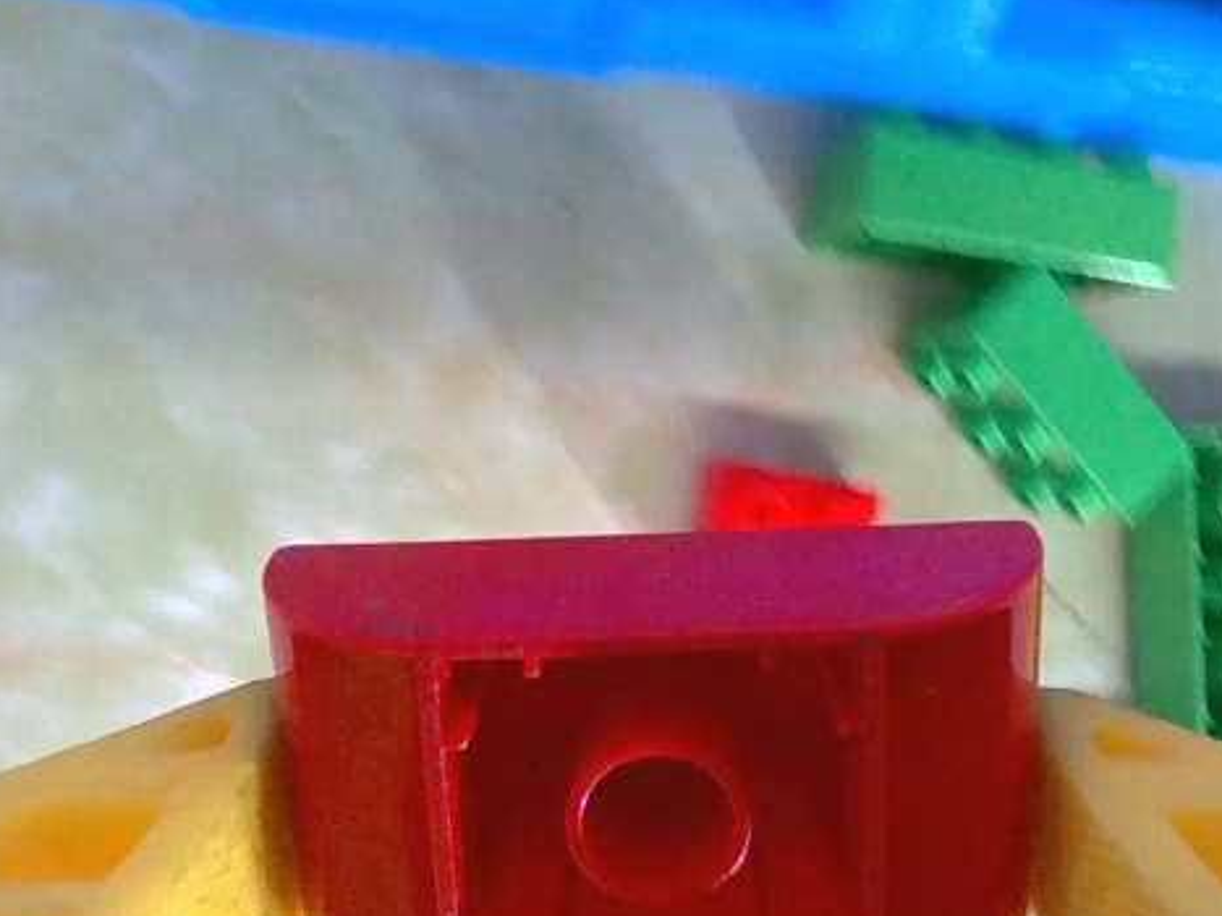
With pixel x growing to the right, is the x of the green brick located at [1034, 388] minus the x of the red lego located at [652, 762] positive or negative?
positive
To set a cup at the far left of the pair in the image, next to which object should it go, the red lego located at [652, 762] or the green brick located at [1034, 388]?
the red lego
